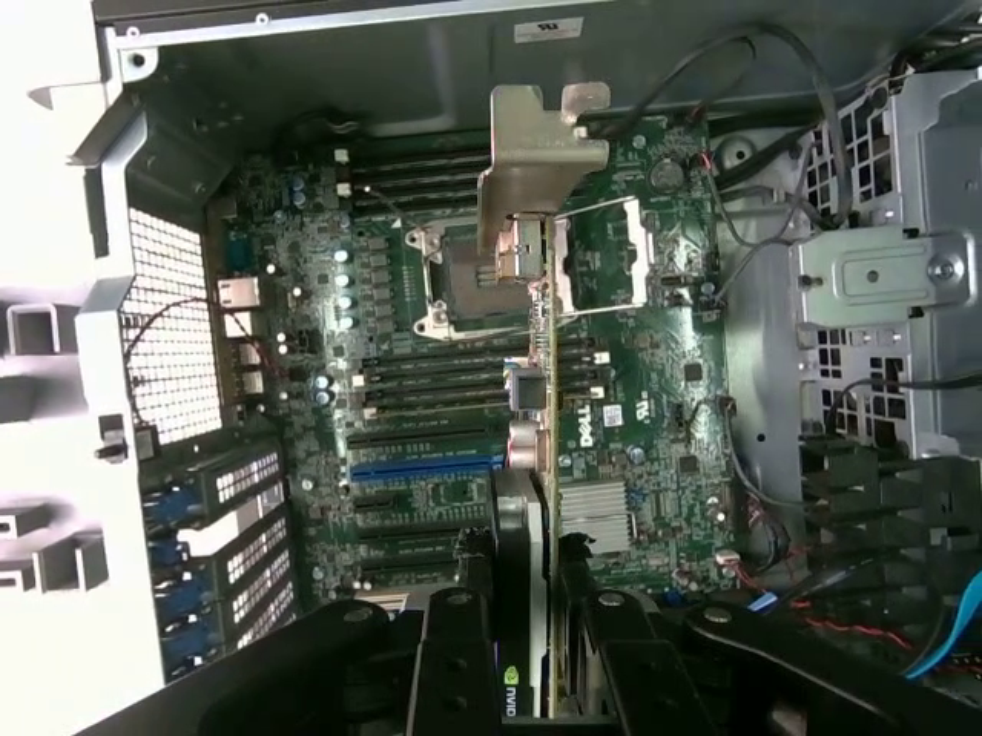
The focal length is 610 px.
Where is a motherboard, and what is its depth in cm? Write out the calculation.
Position in the image: (390, 328)
Opposite edges: (240, 388), (723, 351)
Apparent size = √((723 - 240)² + (388 - 351)²) = 484 px
Actual size ≈ 30.0 cm
Depth = focal length × actual size / apparent size = 610 × 30.0 / 484 = 37.8 cm
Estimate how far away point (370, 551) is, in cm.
38.6
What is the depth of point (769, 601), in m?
0.291
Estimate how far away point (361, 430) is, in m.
0.382
